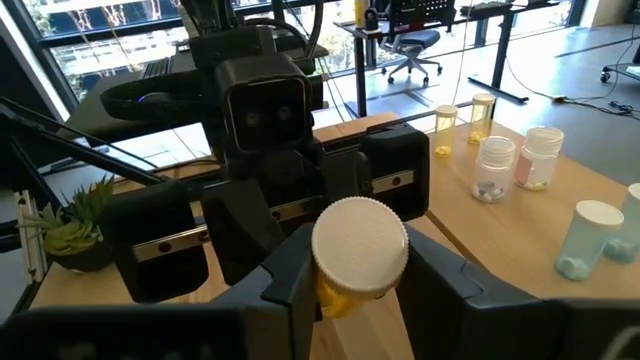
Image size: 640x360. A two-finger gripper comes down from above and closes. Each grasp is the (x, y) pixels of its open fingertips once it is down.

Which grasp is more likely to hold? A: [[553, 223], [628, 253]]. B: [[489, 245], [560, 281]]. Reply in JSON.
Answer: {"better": "A", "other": "misses"}

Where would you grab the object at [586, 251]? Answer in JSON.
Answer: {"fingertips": [[547, 228], [626, 259]]}

